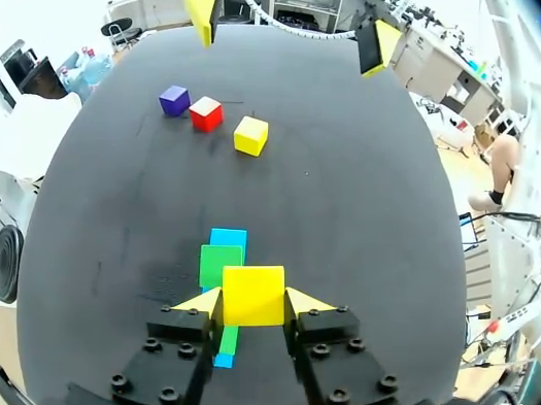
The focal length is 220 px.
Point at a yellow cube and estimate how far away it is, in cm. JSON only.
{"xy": [250, 134], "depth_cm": 22.7}
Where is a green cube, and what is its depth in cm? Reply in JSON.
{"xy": [214, 256], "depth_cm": 14.9}
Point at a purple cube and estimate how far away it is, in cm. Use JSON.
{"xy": [175, 101], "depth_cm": 25.3}
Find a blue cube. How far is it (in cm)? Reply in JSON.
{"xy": [221, 235], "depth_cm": 18.5}
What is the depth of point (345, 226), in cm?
22.3
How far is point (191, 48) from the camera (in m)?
0.366
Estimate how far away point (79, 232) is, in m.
0.207
